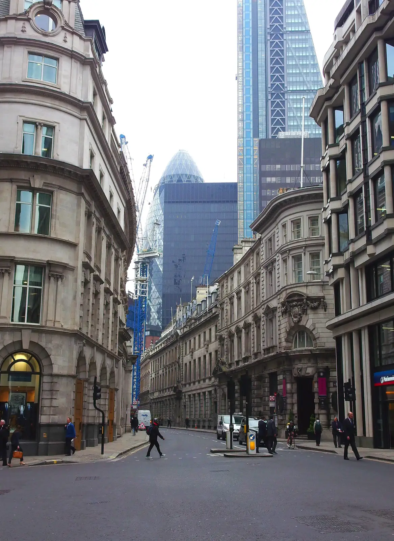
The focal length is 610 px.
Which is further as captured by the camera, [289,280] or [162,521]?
[289,280]

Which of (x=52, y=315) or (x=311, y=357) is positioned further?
(x=311, y=357)

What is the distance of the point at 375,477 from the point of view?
1739cm

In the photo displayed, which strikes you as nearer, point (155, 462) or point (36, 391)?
point (155, 462)

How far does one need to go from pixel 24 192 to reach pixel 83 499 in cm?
2106

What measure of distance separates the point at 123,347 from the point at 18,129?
32.4m

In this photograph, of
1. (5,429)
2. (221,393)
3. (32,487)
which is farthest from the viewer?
(221,393)

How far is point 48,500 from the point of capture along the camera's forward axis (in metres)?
13.3

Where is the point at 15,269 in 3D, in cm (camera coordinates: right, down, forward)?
(-903, -4, 3047)

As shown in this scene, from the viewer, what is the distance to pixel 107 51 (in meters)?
44.6

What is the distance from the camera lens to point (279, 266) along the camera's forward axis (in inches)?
2154

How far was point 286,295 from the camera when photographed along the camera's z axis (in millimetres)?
52719

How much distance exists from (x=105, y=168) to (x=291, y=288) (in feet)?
63.3

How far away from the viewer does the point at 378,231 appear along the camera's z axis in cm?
3378

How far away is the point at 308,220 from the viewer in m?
53.0

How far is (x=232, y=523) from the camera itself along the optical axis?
10305 mm

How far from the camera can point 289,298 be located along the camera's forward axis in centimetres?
5209

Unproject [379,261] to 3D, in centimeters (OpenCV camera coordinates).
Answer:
(1041, -53, 3494)

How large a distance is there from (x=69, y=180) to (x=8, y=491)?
20541 millimetres

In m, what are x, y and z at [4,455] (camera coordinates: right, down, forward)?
(-7.66, 7.34, 24.36)

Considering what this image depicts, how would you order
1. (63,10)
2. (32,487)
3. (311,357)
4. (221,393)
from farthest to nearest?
(221,393) > (311,357) > (63,10) > (32,487)

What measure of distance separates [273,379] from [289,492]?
141 ft

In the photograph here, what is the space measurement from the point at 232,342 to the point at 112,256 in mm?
30062
